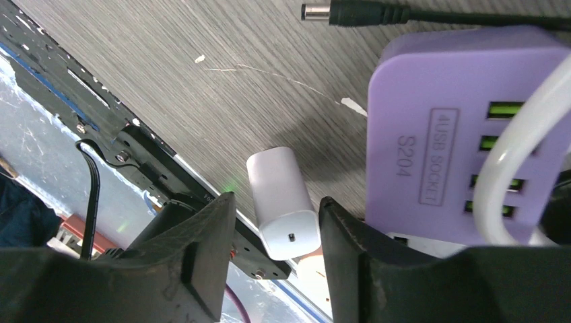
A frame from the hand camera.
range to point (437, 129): 0.08 m
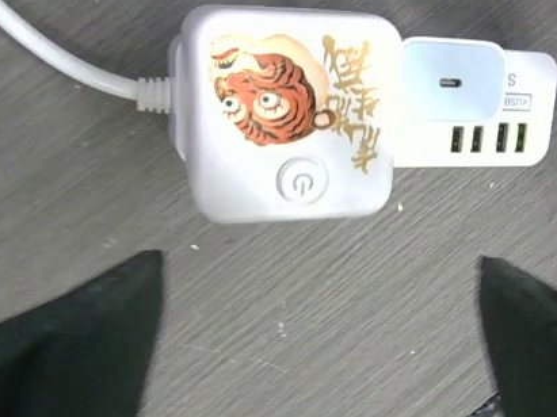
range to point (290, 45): 0.15 m
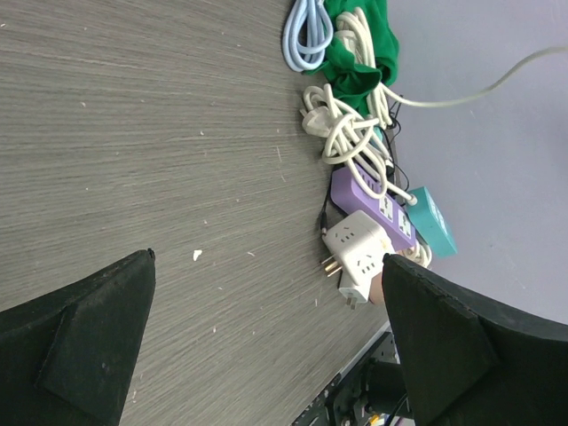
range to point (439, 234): 0.57 m
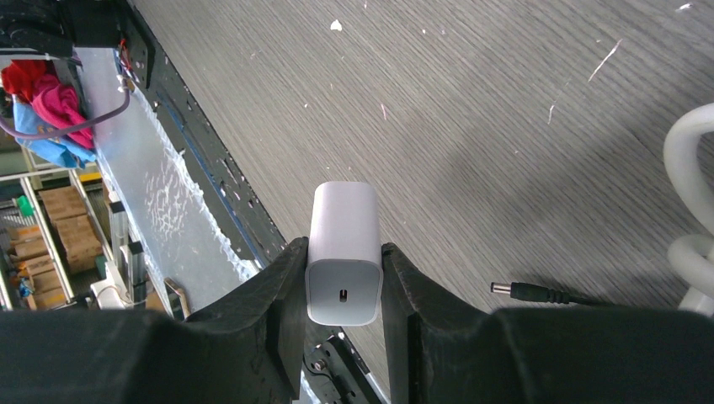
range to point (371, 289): 0.13 m
